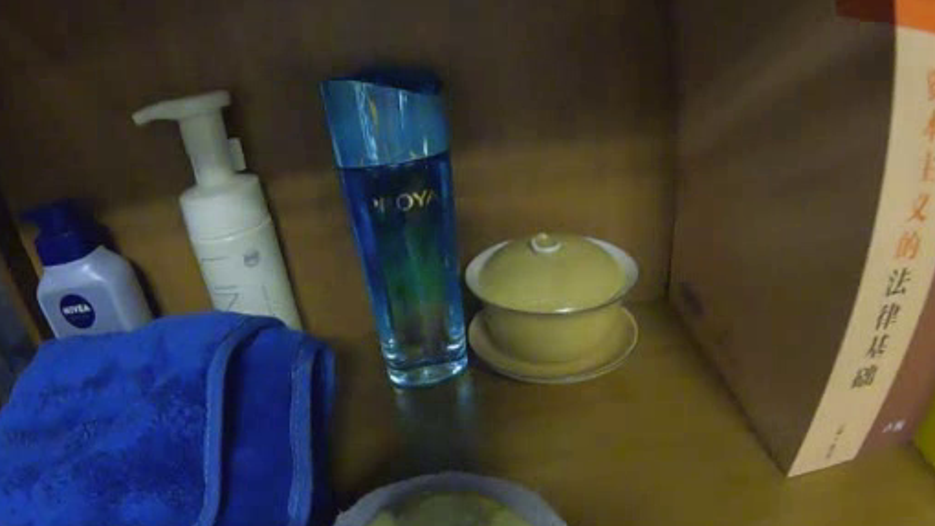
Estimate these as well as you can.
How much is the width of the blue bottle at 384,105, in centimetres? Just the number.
4.8
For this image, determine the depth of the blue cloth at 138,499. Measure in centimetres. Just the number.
18.6
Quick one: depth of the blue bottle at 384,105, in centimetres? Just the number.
24.5
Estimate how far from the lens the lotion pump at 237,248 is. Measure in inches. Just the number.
12.1
